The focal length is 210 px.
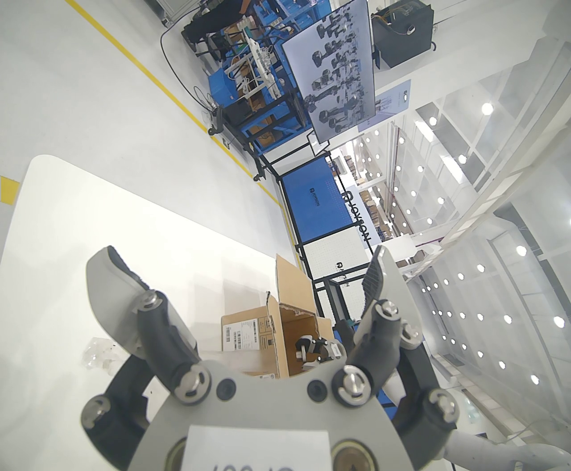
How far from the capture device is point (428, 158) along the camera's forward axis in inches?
184.32

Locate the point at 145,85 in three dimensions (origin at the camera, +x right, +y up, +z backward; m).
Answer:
(-1.029, 1.243, -1.641)

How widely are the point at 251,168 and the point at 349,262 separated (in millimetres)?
2081

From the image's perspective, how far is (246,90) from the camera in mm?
2723

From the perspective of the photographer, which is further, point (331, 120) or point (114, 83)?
point (331, 120)

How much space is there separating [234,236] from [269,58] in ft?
8.769

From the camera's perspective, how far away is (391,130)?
4805 mm

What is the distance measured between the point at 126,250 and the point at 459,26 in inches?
194.91

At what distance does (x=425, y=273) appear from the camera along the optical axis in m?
6.449

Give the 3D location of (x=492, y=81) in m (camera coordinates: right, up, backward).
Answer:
(3.594, 2.584, -3.091)

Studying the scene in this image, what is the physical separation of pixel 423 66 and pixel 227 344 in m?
4.307

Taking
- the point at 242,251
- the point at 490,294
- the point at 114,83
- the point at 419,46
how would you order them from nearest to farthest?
the point at 242,251, the point at 114,83, the point at 419,46, the point at 490,294

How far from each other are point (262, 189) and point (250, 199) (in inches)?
24.11

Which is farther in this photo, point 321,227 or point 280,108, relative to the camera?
point 321,227

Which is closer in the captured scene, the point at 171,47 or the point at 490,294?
the point at 171,47

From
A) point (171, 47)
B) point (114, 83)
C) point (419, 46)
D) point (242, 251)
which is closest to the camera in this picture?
point (242, 251)

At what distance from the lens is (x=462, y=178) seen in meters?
4.279

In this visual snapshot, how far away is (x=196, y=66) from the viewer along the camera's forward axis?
108.49 inches

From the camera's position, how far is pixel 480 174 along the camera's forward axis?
12.972 ft

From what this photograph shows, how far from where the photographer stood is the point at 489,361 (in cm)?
532.1

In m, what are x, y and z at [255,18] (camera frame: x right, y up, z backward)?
(-0.248, 3.218, -2.912)

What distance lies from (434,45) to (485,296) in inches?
218.66

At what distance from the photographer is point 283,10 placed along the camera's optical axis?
2741 mm
